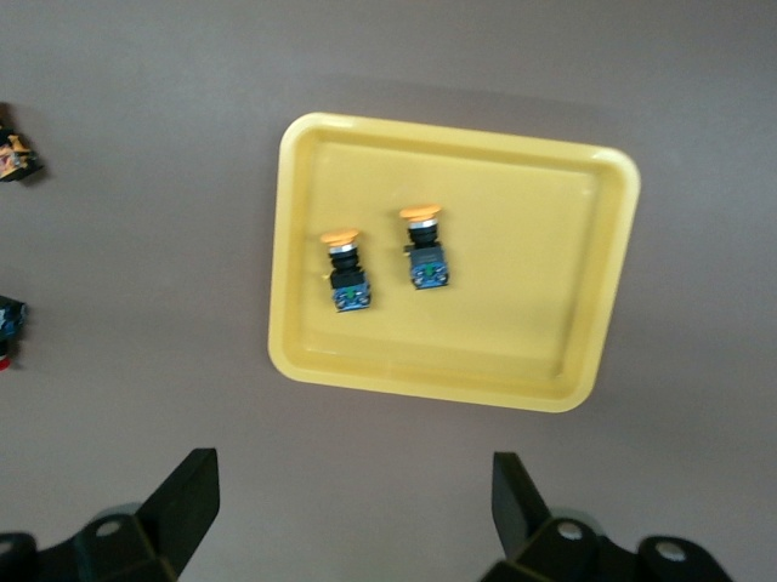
sideways move to the yellow tray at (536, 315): Right: 16 cm
